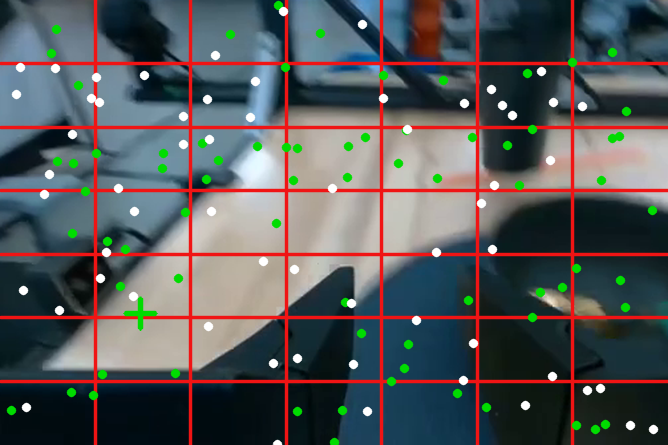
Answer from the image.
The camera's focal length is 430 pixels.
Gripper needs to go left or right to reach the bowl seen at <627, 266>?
right
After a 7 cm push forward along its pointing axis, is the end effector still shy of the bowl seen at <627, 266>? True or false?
true
